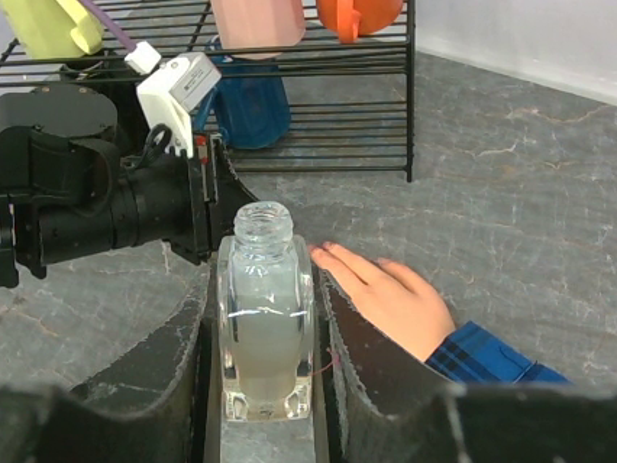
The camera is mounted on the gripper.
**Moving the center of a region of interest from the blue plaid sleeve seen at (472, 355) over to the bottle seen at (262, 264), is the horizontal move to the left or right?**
Left

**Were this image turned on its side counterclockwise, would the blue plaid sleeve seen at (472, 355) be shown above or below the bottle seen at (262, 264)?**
Above

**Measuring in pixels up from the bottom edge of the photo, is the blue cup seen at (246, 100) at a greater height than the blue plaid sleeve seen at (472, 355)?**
Yes

